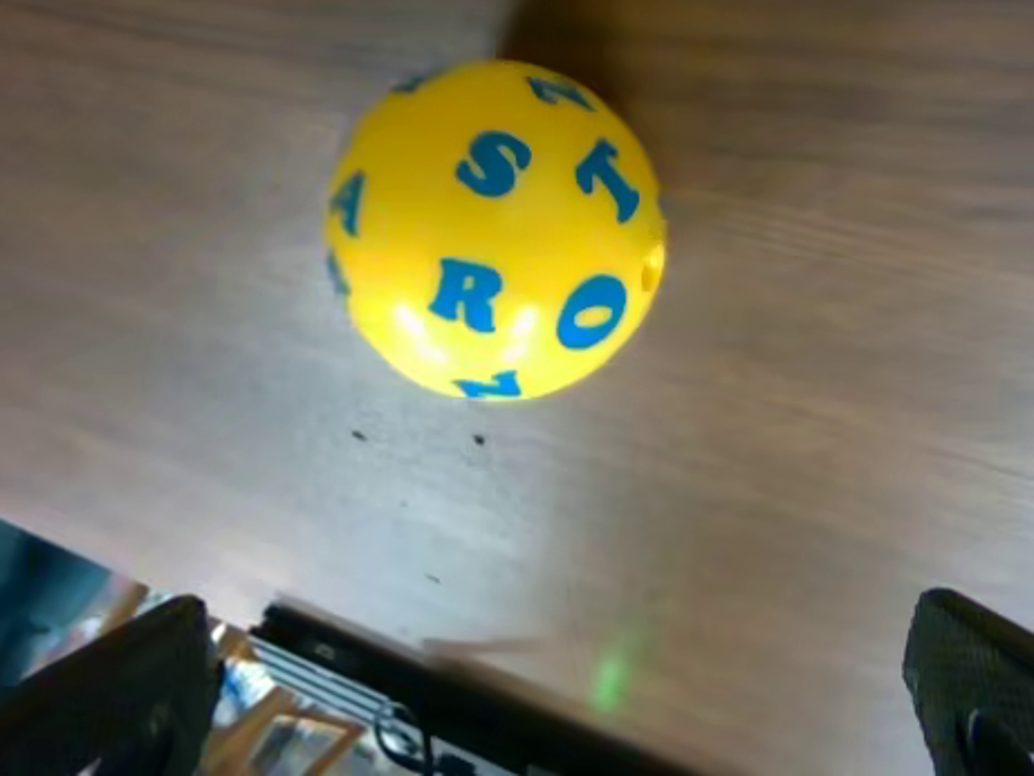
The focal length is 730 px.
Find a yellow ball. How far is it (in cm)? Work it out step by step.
Position in the image: (494, 214)
Opposite edges: (444, 72), (546, 392)
Span in pixels = √((546 - 444)² + (392 - 72)²) = 336 px
True span ≈ 5.8 cm
Depth = focal length · true span / span in pixels = 730 · 5.8 / 336 = 12.6 cm
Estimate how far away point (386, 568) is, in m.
0.34
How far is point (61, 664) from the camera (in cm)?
7.2
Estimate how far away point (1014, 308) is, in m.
0.15
